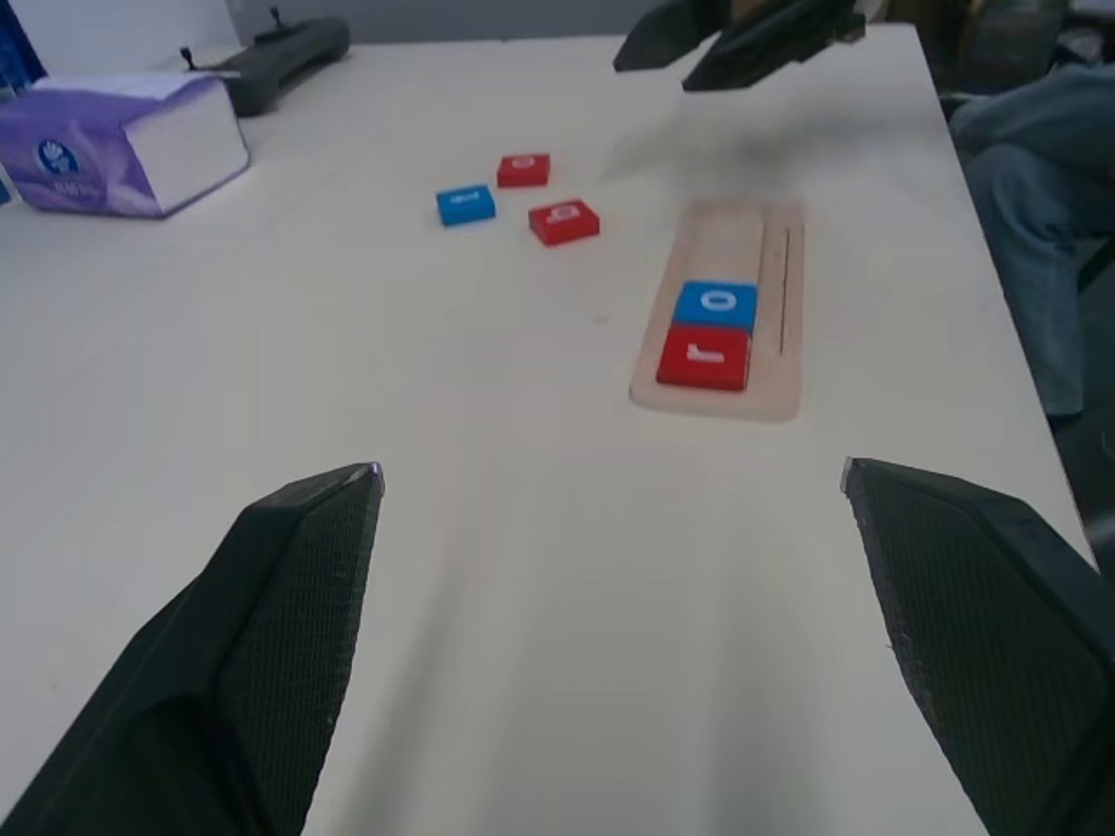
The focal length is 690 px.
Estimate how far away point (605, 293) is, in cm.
35.3
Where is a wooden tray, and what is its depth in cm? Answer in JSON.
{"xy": [729, 239], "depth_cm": 37.5}
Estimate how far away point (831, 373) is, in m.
0.290
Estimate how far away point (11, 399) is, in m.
0.333
